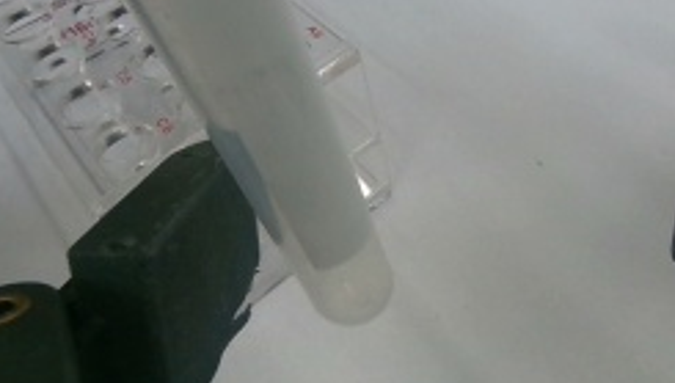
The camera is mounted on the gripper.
closer to camera (pixel (475, 224) vs pixel (216, 260)) ... Pixel (216, 260).
pixel (243, 257) distance from lens ... 9.5cm.
pixel (106, 282)-pixel (42, 15) closer to camera ... Pixel (106, 282).
